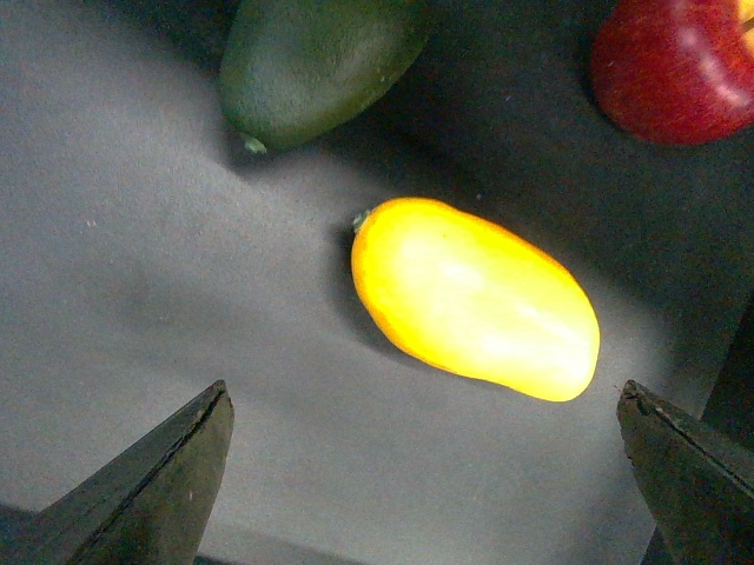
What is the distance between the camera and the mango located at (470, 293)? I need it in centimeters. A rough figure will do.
The depth is 17 centimeters.
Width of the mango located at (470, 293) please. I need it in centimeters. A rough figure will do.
6 centimeters or so.
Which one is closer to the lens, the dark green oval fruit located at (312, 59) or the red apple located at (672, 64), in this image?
The dark green oval fruit is nearer the lens.
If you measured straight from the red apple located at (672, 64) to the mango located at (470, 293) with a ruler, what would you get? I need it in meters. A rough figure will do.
approx 0.12 meters
